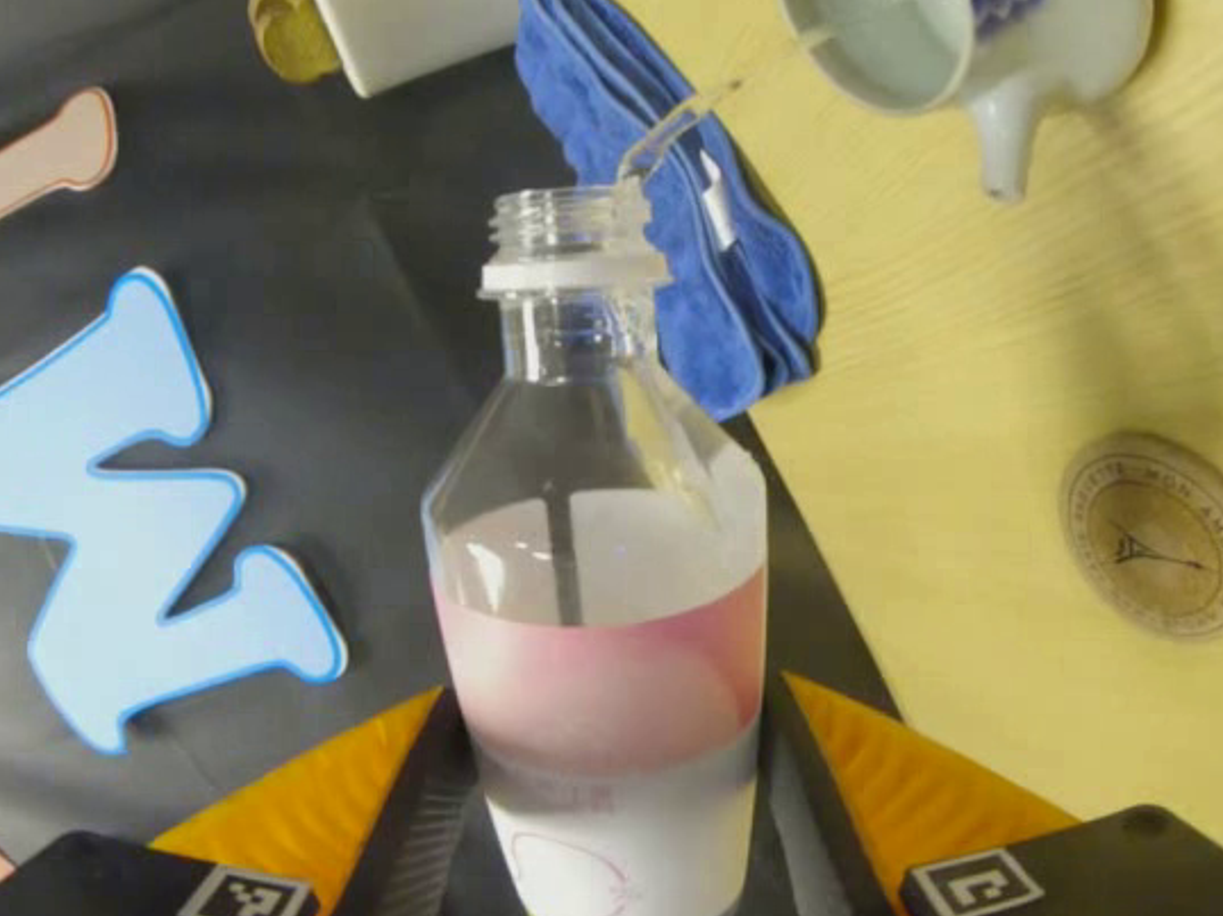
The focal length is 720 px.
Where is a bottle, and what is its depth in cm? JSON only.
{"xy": [596, 496], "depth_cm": 10.2}
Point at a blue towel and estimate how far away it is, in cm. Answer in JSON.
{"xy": [746, 303], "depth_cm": 43.7}
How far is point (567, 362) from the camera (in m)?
0.109
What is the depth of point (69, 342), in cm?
44.5
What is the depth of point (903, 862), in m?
0.068
